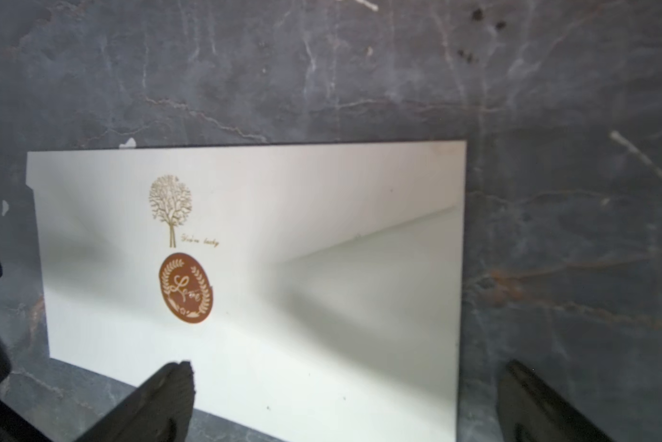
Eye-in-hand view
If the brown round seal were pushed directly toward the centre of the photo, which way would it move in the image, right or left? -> Right.
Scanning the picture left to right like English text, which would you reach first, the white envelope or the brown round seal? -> The brown round seal.
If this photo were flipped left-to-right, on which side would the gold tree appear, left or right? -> Right.
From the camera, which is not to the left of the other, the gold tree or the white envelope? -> The white envelope.
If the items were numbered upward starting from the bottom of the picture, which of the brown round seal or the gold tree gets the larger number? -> The gold tree.
